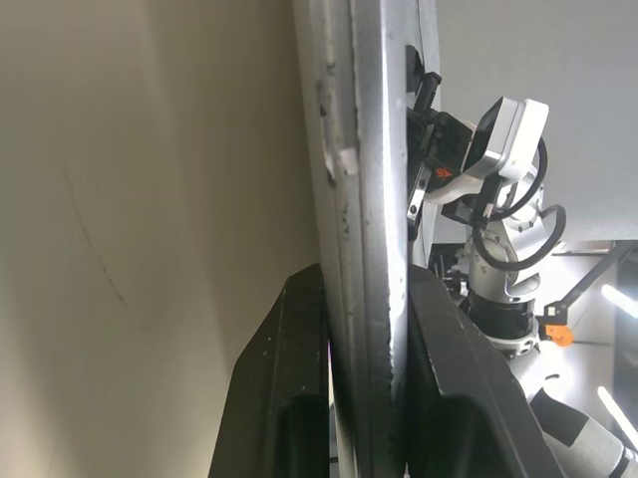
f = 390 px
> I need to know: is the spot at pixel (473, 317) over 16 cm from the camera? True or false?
True.
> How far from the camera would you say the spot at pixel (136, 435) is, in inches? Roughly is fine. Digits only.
4
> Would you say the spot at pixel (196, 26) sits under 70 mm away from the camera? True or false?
False.
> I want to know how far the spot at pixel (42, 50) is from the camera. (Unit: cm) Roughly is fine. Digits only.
8
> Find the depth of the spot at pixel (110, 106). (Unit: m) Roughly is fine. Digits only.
0.10
